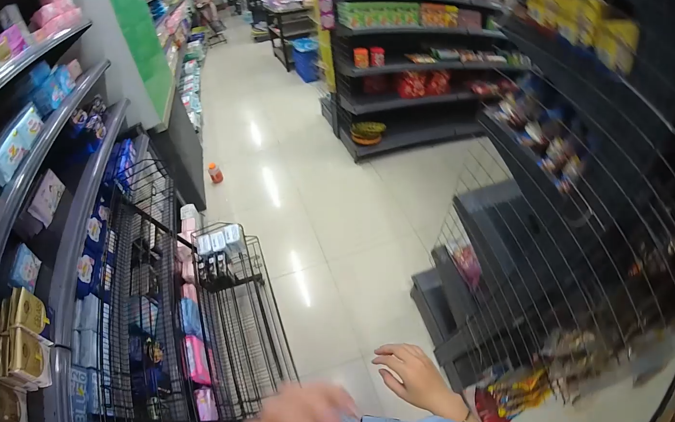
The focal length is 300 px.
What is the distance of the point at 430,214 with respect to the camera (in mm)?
2082

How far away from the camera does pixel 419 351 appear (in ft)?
1.389

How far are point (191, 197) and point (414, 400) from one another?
1.917 meters

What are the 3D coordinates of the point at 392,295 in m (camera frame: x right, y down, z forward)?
(0.304, 0.442, 1.529)

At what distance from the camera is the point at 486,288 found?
2.819 feet

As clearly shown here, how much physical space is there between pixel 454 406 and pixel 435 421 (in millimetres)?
35

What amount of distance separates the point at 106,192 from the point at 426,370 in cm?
118.5

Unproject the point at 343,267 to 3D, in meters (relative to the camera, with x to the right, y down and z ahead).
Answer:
(0.036, 0.329, 1.721)

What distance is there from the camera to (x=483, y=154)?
0.753 metres

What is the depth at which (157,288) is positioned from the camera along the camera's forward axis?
1.022 m

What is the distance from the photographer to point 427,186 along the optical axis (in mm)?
2175

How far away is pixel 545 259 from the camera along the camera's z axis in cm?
57.8

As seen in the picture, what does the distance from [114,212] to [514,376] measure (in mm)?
1594

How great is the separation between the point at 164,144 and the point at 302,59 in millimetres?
2155

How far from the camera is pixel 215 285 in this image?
44.04 inches

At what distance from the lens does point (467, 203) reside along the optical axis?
897 millimetres

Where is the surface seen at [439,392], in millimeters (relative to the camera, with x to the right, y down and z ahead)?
(160, 257, 358)

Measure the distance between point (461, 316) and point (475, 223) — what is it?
40.3 centimetres
